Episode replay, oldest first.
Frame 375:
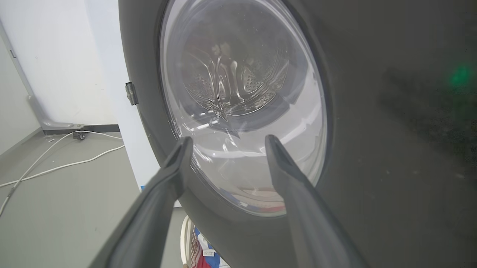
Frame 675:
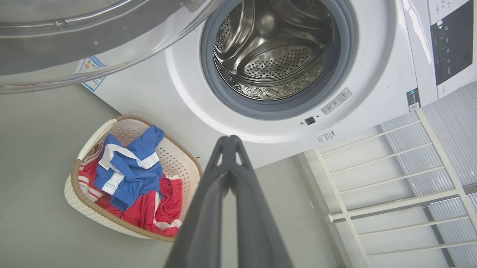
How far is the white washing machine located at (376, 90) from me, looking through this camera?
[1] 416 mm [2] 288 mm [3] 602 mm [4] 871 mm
[1]

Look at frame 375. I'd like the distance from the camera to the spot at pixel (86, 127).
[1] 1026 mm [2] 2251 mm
[1]

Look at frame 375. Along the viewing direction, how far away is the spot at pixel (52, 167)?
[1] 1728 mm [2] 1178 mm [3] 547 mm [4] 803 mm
[4]

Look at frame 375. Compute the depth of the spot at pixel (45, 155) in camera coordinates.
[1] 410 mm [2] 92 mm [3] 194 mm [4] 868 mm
[4]

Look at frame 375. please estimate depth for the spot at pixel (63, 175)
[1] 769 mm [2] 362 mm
[1]

